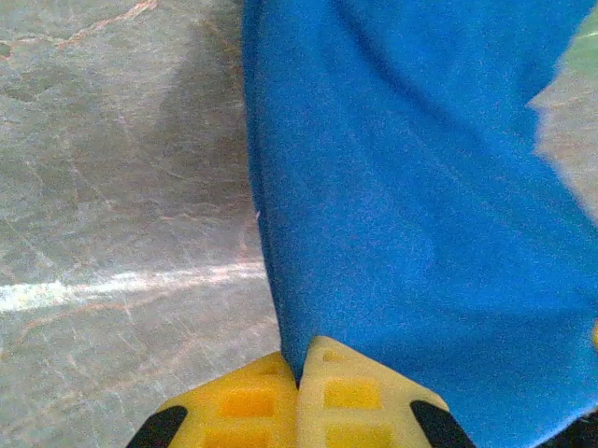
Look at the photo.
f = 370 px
If I'm looking through this camera, how far away is point (81,333)? No need to be exact. Answer: Point (81,333) sits about 0.16m away.
I'd like the distance from the camera to point (571,156). No need to be exact. Answer: 0.35m from the camera.
Find the distance between point (130,279) and point (451,259). No need to be exact. Answer: Looks like 0.20m.
Relative to the camera, is point (418,92) nearer than point (130,279)? Reply YES or NO. Answer: NO
How far do you reckon point (77,257) is from point (418,92)? No need to be exact. Answer: Straight line: 0.20m.
Work out how far point (163,68) is from point (81,333). No need to be exact. Answer: Estimated: 0.12m.
How far is point (163,68) from where the picture was taken? No need to be exact. Answer: It's roughly 0.15m from the lens.
Depth to point (77,257), please. No need to be exact. Answer: Roughly 0.15m.
